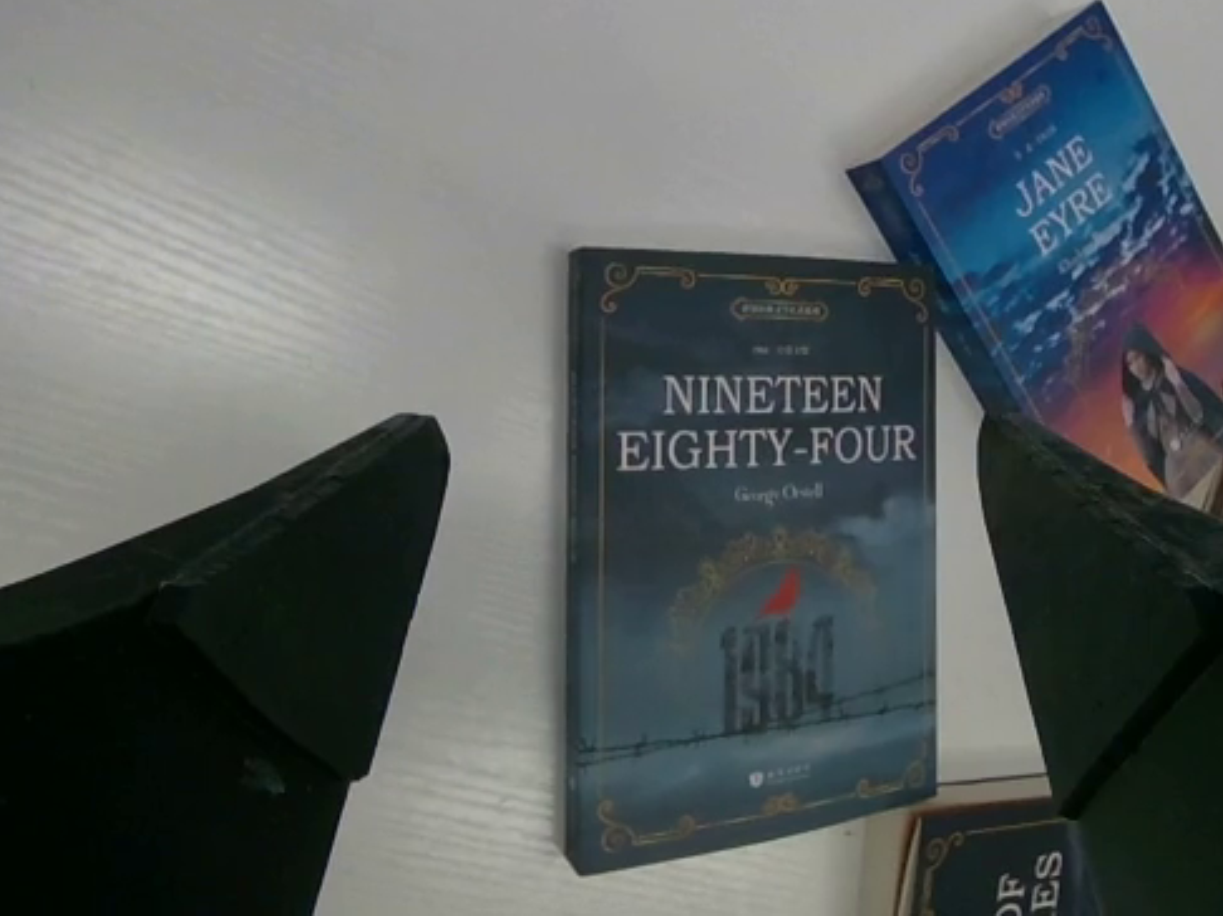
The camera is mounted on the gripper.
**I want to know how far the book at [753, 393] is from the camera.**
approximately 14.0 in

